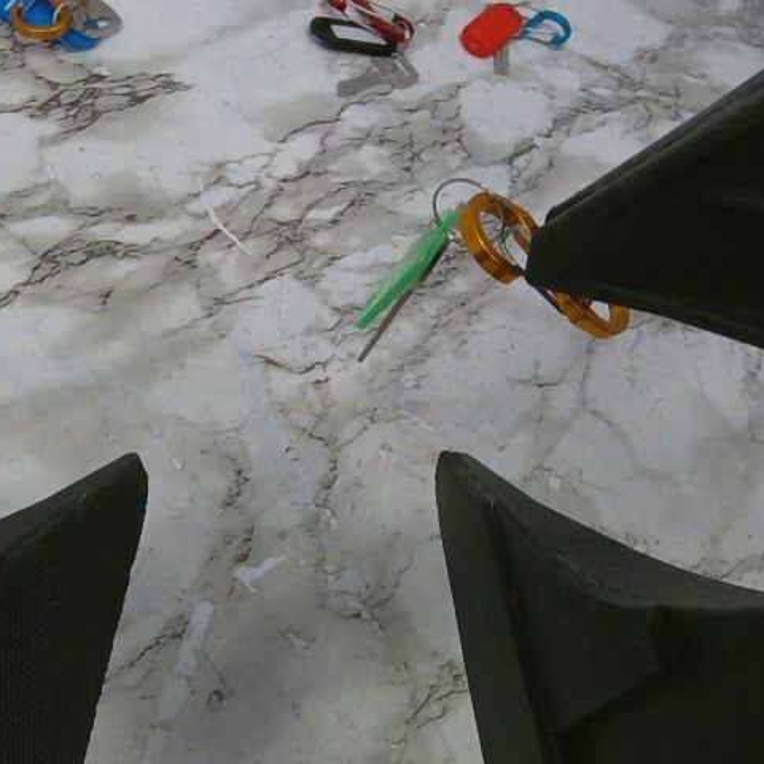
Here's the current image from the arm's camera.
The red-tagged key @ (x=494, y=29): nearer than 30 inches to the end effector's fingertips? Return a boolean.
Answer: true
